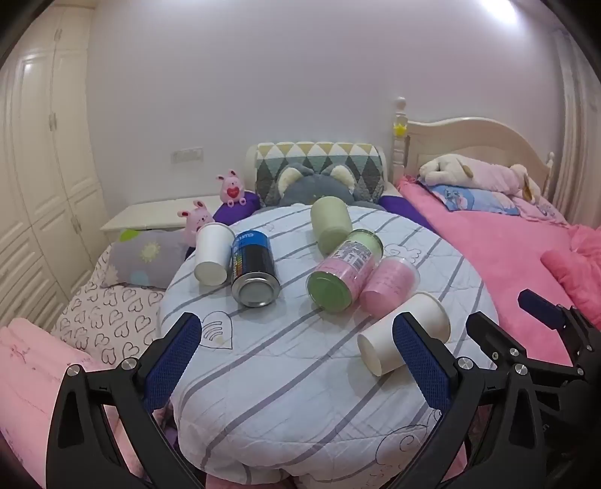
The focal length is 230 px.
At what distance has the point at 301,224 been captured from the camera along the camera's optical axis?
0.51m

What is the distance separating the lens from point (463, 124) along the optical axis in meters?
1.01

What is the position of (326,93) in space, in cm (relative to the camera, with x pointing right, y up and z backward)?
(16.6, 83.6, -105.1)

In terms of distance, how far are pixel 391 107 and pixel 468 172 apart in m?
0.57

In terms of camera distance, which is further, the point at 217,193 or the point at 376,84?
the point at 217,193

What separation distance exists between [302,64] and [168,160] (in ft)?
3.36

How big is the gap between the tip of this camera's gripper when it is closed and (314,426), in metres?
0.14

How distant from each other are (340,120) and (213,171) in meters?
0.82

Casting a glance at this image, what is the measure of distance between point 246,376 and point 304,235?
310mm

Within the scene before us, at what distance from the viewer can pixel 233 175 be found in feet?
3.19

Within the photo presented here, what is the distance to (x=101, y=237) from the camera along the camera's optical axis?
1401mm

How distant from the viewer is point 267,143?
1.19 metres

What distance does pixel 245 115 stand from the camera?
1.14 metres

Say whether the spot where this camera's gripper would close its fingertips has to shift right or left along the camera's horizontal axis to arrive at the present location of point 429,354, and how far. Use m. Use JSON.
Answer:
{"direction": "right", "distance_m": 0.053}

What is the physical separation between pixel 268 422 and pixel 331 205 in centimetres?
36.5

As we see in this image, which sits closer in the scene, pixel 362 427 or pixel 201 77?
pixel 362 427

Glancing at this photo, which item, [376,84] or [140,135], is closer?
[376,84]

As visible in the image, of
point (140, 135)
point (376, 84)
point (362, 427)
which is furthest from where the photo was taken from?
point (140, 135)

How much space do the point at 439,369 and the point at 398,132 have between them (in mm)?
1321

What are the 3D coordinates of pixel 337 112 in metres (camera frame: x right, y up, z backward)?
(0.233, 0.742, -1.108)

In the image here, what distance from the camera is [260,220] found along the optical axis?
0.53 metres

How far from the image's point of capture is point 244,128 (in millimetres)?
1185

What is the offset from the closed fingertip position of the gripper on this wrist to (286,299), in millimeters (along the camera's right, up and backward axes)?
(-12, -38, -189)

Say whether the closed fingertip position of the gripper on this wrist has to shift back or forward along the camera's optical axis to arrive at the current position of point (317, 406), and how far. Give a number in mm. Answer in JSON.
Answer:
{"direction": "forward", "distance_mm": 56}

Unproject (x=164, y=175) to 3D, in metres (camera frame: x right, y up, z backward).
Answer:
(-0.892, 0.491, -1.345)

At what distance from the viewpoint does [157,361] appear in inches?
2.68

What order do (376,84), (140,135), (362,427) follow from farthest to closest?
1. (140,135)
2. (376,84)
3. (362,427)
